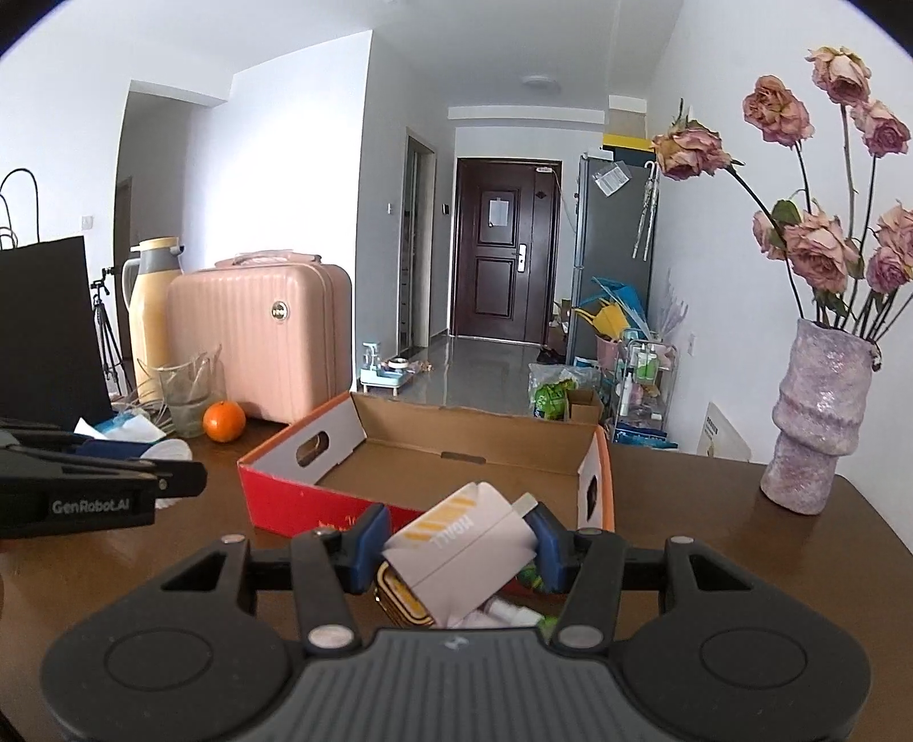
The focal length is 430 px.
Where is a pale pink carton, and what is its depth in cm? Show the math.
Pixel: (463, 543)
Edge pixels: (439, 503), (502, 585)
Size in the image = sqrt((502 - 439)^2 + (585 - 503)^2) = 103 px
True size: about 3.0 cm
Distance = focal length * true size / size in the image = 430 * 3.0 / 103 = 12.5 cm
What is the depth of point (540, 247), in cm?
441.5
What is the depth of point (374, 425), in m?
0.564
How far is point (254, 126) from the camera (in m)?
2.486
